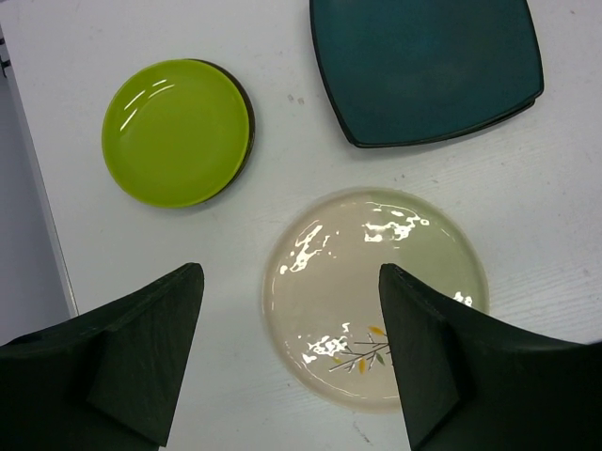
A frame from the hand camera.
| the lime-green plate at pixel (179,126)_width (cm) | 15.5 |
| distance from camera to the lime-green plate at pixel (179,126) (cm) | 37.5 |
| the cream plate at pixel (323,314) distance from lens (cm) | 36.2 |
